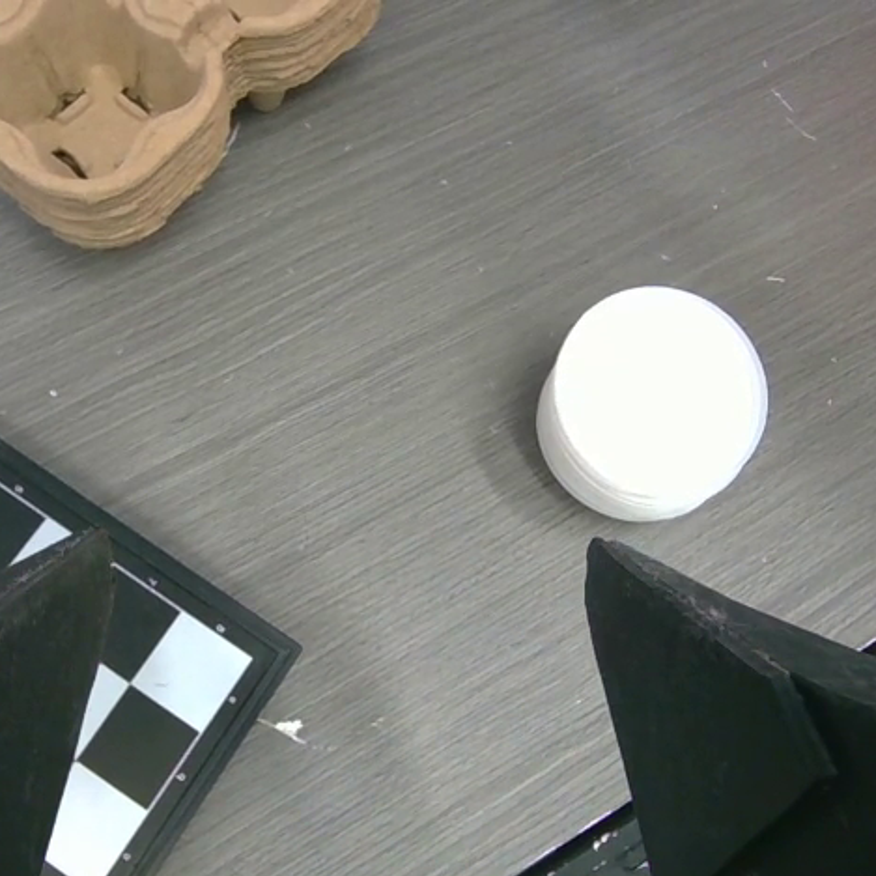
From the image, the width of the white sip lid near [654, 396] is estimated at 3.5 inches.
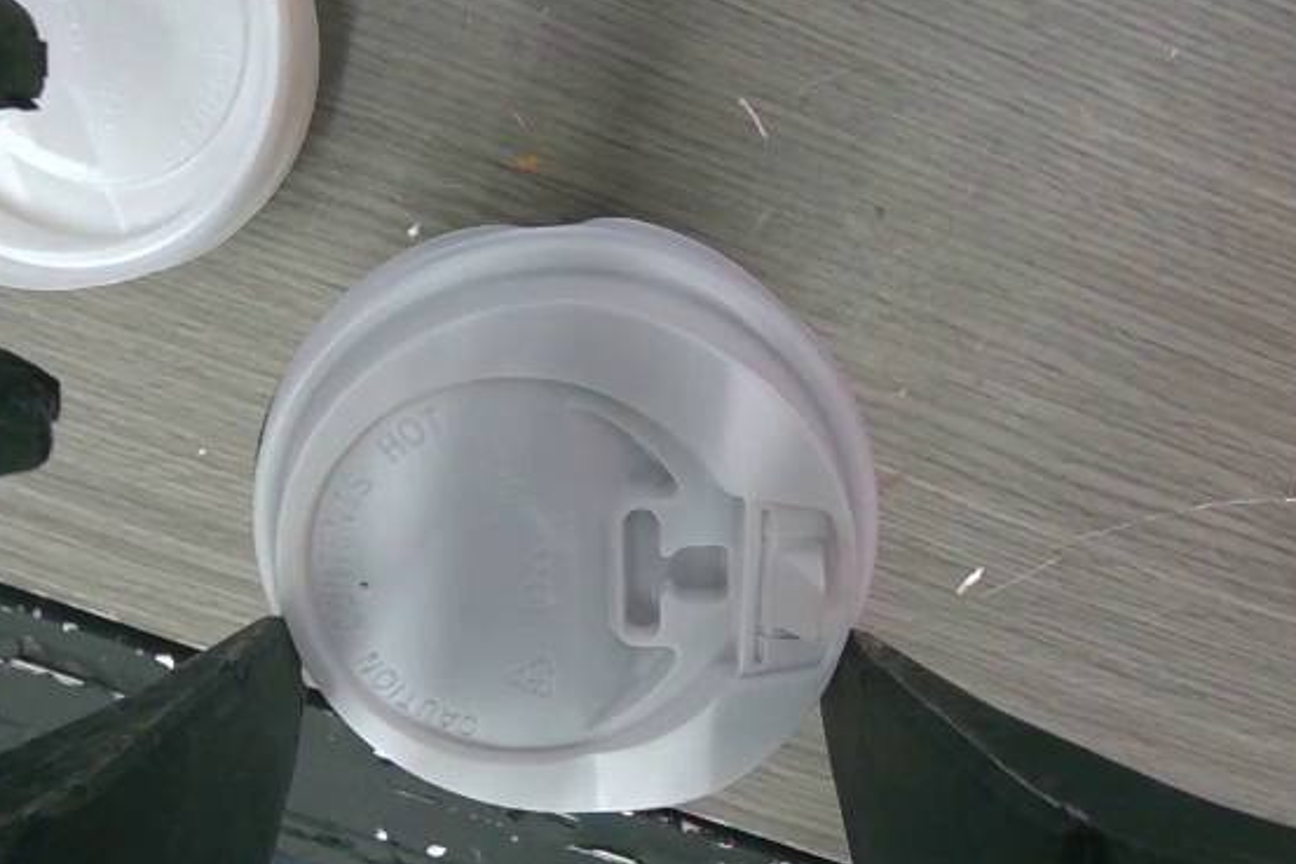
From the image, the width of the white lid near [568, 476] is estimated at 3.3 inches.
